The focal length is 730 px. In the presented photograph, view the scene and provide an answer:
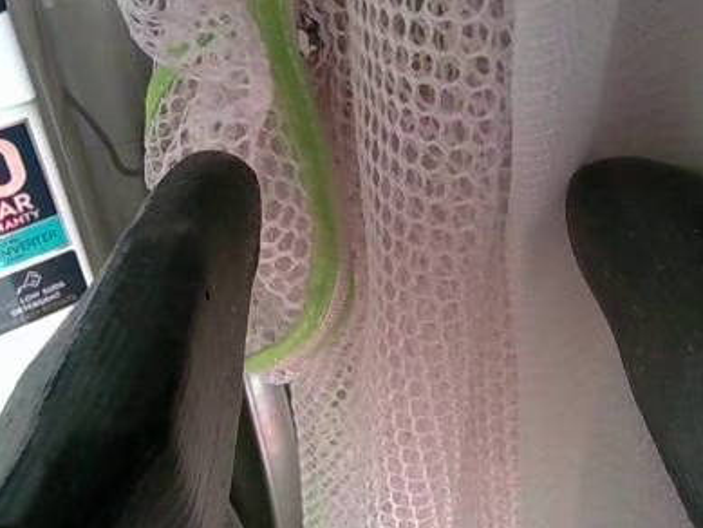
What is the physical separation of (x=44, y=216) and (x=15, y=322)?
0.185 ft

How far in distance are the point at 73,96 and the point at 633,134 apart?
0.285 m

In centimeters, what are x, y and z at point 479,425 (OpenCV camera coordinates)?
(2.3, 2.8, 13.1)

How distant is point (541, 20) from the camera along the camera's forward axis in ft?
0.267

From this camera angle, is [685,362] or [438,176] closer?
[685,362]

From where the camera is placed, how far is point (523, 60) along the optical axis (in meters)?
0.085

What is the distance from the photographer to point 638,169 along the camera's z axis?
88 mm

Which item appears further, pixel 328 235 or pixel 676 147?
pixel 328 235

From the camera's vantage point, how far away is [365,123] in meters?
0.111

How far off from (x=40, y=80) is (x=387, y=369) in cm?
23.9

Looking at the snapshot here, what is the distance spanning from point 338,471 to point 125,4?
121mm

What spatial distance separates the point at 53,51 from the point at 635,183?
285 mm

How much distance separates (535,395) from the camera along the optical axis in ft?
0.394

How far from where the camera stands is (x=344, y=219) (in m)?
0.131

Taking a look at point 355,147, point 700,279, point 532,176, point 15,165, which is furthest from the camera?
point 15,165

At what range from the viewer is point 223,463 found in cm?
7.6

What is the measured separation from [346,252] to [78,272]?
255 millimetres

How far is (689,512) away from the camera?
0.255 feet

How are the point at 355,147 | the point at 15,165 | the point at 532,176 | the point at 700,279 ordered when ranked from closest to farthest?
the point at 700,279
the point at 532,176
the point at 355,147
the point at 15,165

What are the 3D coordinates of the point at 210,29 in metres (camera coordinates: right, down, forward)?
(-0.025, -0.041, 0.123)

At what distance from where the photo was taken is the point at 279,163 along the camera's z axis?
128 mm

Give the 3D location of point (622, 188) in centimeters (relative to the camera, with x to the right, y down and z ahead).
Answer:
(3.2, -0.9, 8.6)

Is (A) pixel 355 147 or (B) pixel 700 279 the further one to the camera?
(A) pixel 355 147
